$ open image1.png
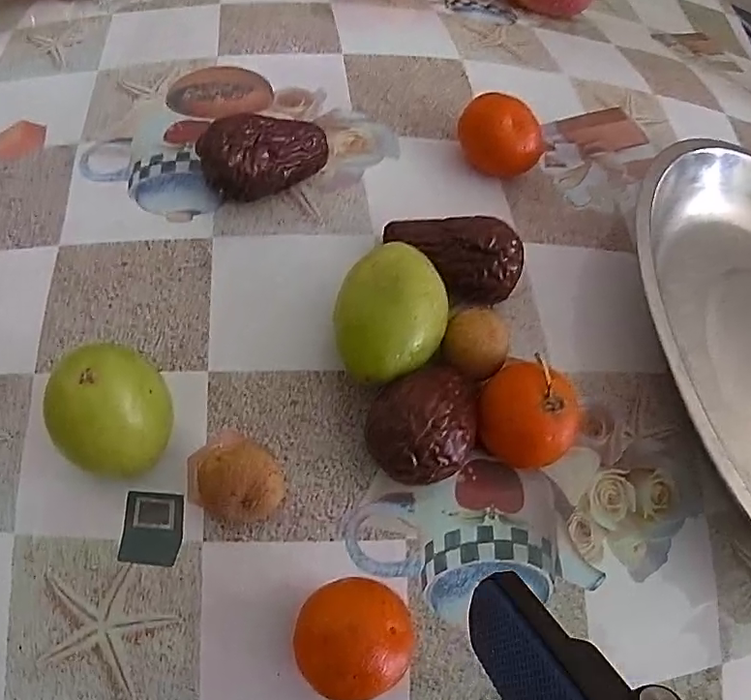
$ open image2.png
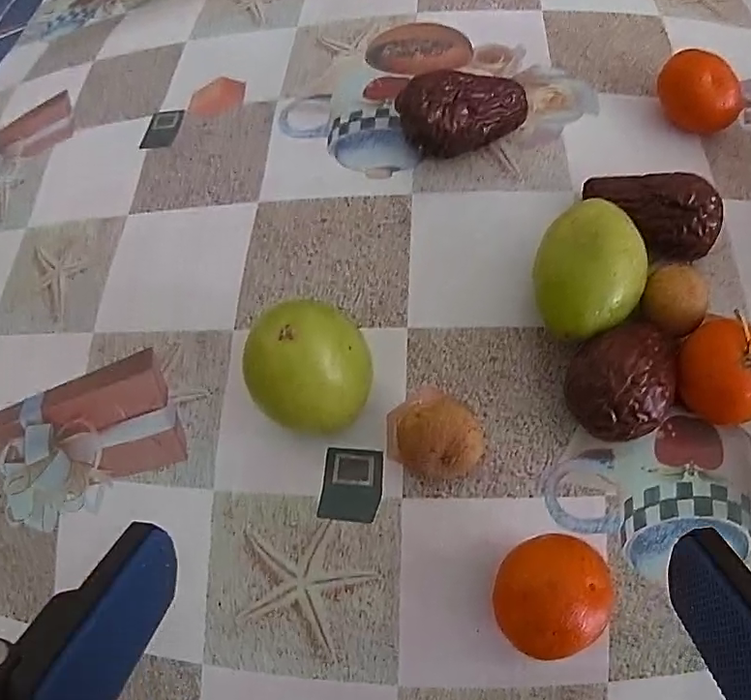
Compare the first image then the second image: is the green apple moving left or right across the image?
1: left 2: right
2
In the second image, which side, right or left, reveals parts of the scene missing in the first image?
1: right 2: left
2
